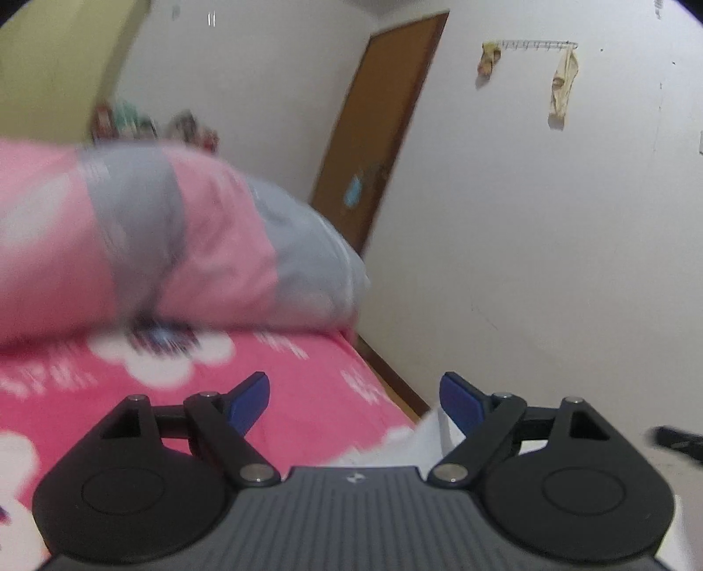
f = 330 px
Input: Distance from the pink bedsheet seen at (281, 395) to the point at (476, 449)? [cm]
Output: 39.3 centimetres or so.
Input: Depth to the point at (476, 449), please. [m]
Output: Maybe 0.068 metres.
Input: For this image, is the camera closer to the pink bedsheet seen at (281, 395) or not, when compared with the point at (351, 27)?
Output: Yes.
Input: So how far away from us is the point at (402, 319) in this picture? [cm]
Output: 153.1 centimetres, roughly.
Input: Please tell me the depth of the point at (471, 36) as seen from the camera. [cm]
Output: The camera is 116.0 centimetres from the point at (471, 36).
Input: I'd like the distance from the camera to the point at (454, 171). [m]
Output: Depth: 1.298 metres.
